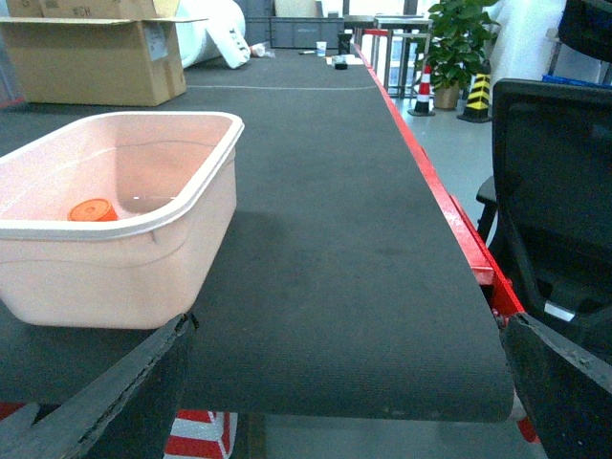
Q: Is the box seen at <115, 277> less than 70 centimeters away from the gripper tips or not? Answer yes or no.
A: yes
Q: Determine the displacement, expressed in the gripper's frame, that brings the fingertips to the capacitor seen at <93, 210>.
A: left: 26.1 centimeters / down: 11.9 centimeters / forward: 30.6 centimeters
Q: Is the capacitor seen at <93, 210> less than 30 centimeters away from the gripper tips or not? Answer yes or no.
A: no
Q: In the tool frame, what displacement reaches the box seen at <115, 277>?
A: left: 18.2 centimeters / down: 12.4 centimeters / forward: 18.8 centimeters
